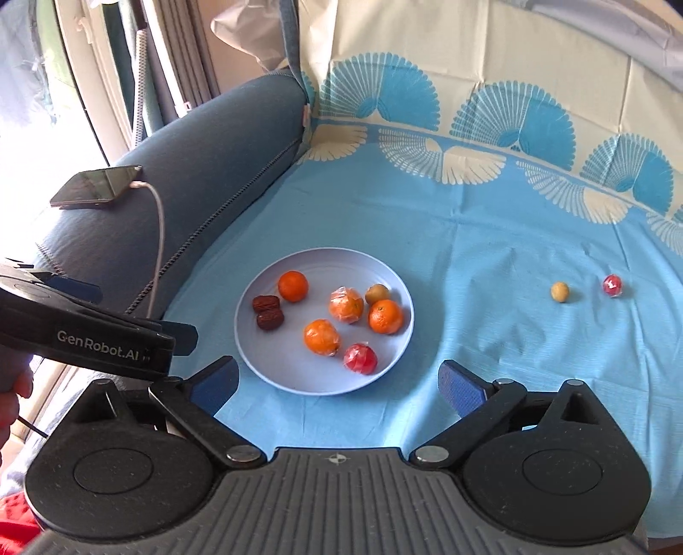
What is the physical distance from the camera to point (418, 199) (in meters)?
0.498

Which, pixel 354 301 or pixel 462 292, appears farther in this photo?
pixel 462 292

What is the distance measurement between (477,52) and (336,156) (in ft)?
1.193

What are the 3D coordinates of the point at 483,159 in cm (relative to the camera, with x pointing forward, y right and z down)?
(55.3, 28.7, -25.0)

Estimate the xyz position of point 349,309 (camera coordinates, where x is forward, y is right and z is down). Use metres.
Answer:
(0.332, 0.011, 0.025)

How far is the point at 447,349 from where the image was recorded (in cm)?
31.8

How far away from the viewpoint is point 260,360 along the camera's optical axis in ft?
1.057

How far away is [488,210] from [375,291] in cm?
26.1

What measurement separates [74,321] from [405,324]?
11.72 inches

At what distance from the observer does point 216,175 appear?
0.439m

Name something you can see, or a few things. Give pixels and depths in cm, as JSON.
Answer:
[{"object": "red wrapped fruit", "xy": [360, 357], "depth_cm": 30.2}, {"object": "small tan fruit", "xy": [558, 291], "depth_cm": 33.8}, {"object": "pale lilac plate", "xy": [298, 381], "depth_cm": 30.8}]

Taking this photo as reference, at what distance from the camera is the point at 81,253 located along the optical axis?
27.6 cm

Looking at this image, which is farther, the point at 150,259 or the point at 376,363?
the point at 150,259

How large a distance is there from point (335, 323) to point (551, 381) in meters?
0.252

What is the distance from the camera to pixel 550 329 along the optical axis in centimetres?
32.1

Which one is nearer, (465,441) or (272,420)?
(465,441)

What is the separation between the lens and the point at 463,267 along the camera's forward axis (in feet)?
1.307

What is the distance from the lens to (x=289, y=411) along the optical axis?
296 mm
